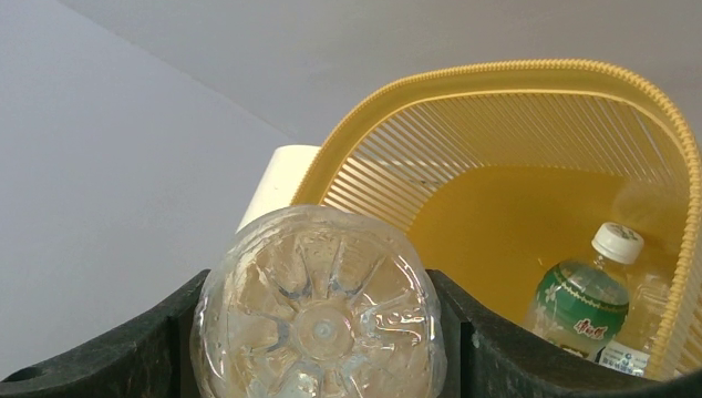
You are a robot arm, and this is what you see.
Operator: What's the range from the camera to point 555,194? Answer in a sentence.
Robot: The z-distance from the camera to point 555,194 is 13.8 in.
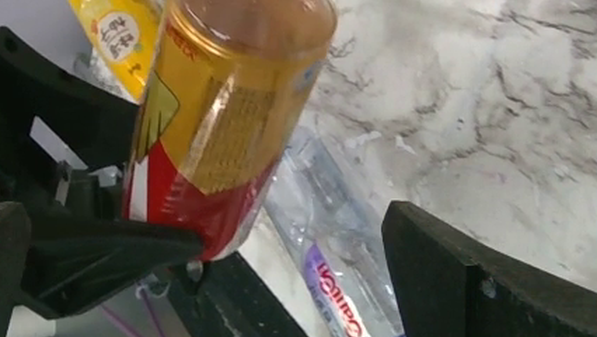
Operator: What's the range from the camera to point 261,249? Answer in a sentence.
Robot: The z-distance from the camera to point 261,249 is 20.0 in.
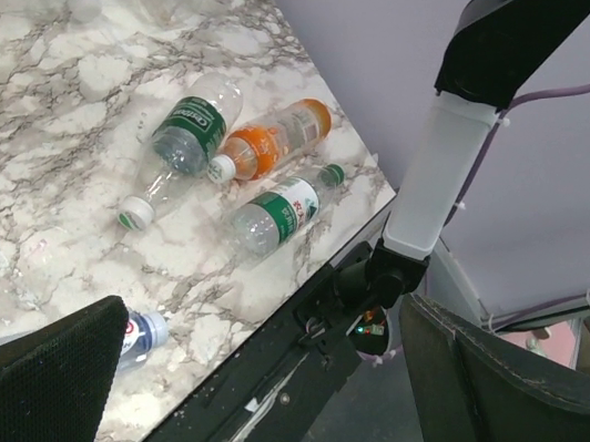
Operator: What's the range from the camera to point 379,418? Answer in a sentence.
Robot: The z-distance from the camera to point 379,418 is 24.1 in.
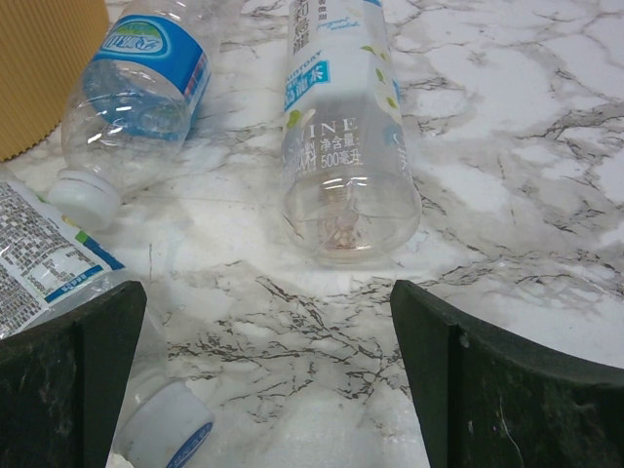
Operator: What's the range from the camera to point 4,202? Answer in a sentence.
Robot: The z-distance from the camera to point 4,202 is 6.2 in.
